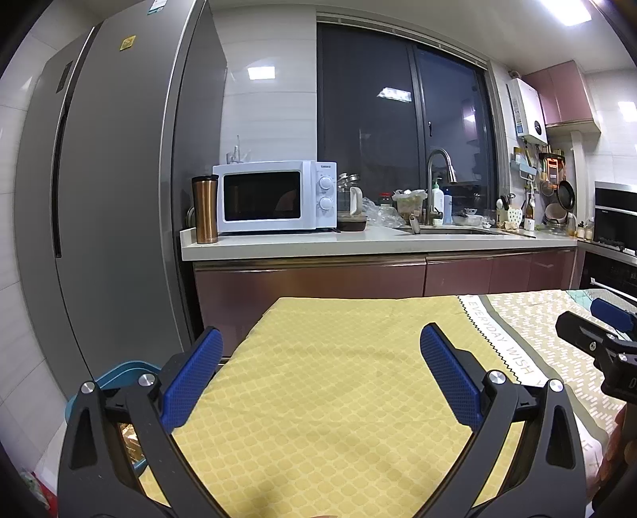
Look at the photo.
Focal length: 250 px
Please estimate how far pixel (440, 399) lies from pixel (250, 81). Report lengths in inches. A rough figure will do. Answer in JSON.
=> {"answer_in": 57}
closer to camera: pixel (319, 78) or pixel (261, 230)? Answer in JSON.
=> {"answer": "pixel (261, 230)"}
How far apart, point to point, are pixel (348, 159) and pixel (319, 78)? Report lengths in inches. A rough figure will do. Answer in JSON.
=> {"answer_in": 21}
